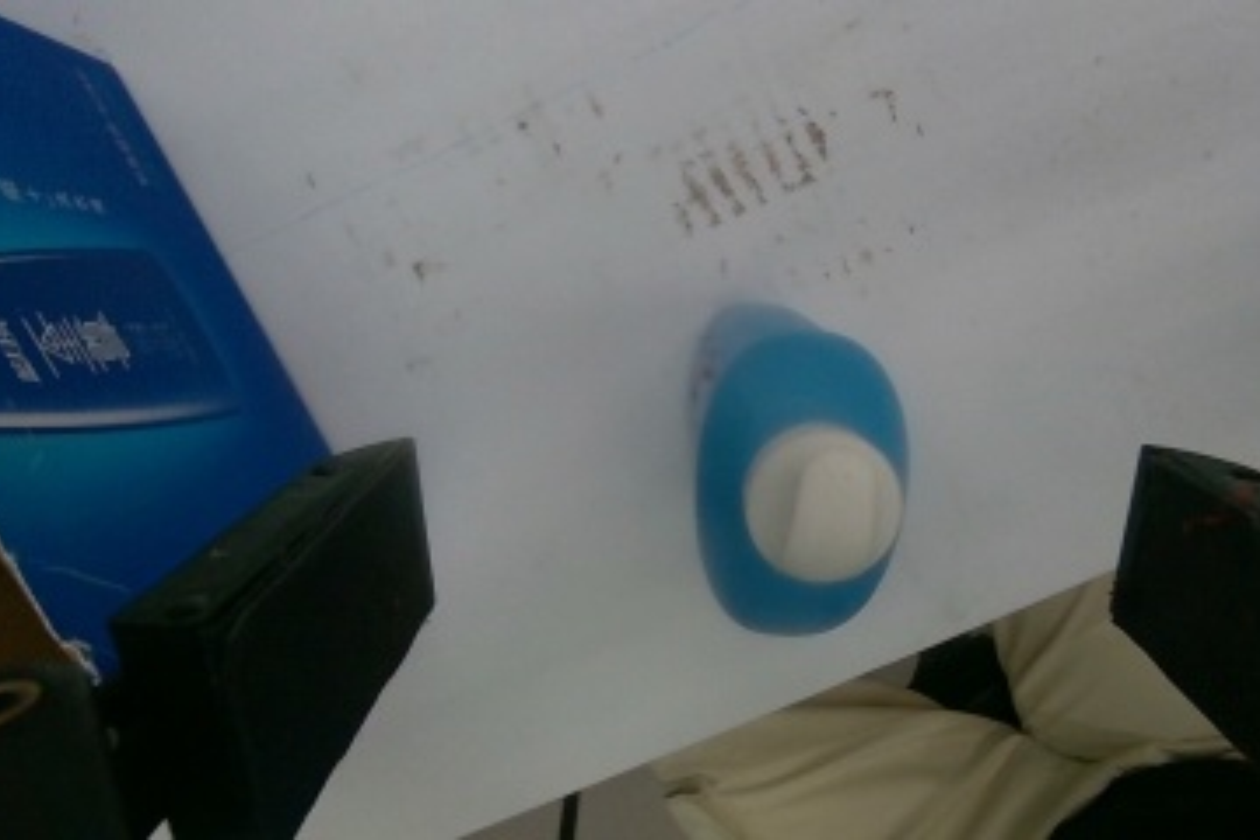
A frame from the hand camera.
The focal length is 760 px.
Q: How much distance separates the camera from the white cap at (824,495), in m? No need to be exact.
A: 0.15 meters.
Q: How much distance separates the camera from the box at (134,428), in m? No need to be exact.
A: 0.23 meters.
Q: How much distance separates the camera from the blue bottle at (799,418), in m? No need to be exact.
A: 0.17 meters.
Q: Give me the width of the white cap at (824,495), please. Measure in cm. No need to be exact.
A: Around 3 centimeters, I'd say.
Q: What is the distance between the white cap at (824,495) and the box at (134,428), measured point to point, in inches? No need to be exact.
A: Estimated: 8 inches.
